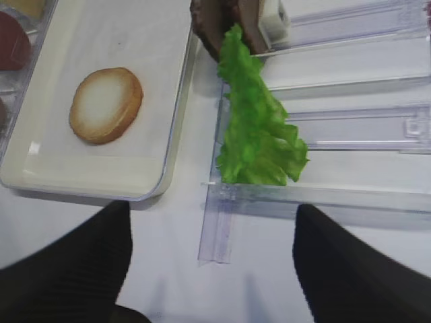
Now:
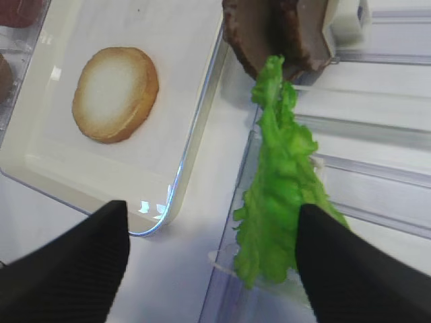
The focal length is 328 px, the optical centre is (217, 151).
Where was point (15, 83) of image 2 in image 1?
[8, 116]
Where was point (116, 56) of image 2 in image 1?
[106, 75]
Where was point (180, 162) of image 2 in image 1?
[167, 141]
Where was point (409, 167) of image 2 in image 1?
[329, 108]
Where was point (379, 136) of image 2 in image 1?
[307, 94]
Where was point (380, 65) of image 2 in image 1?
[301, 50]
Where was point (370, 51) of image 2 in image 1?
[293, 43]
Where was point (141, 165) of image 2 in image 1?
[134, 154]
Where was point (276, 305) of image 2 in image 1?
[254, 226]
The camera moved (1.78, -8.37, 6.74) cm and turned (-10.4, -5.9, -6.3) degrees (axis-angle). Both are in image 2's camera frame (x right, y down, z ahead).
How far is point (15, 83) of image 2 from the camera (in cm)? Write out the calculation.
In image 1: (8, 116)
Lens distortion: small
Without the rotation = (8, 116) rotated by (10.4, 5.9, 6.3) degrees = (53, 37)
Disparity in y = 37 - 83 = -46 px
Pixels from centre = 37 - 151 = -114 px
Depth = (focal length * move down - pixels from centre * move ahead) / disparity = (328 * (-8.37) - (-114) * 6.74) / (-46) = (-2745.36 - (-768.36)) / (-46) = -1977 / (-46) = 43.0 cm
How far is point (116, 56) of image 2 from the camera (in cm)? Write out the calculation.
In image 1: (106, 75)
Lens distortion: small
Without the rotation = (106, 75) rotated by (10.4, 5.9, 6.3) degrees = (149, 1)
Disparity in y = 1 - 56 = -55 px
Pixels from centre = 1 - 151 = -150 px
Depth = (focal length * move down - pixels from centre * move ahead) / disparity = (328 * (-8.37) - (-150) * 6.74) / (-55) = (-2745.36 - (-1011)) / (-55) = -1734.36 / (-55) = 31.5 cm
